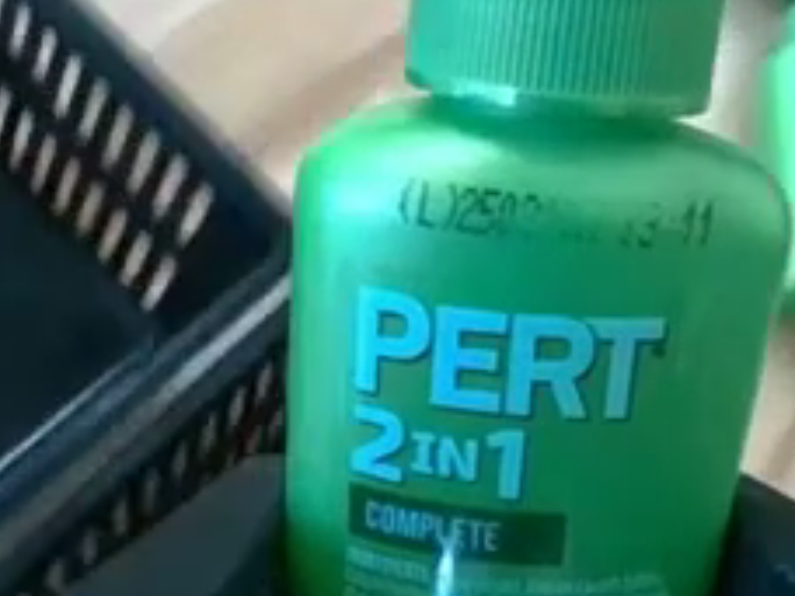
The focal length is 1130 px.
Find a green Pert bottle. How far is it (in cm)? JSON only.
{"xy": [542, 235], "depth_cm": 8.0}
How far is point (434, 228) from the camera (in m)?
0.082
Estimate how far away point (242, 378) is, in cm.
19.1
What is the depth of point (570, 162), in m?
0.081
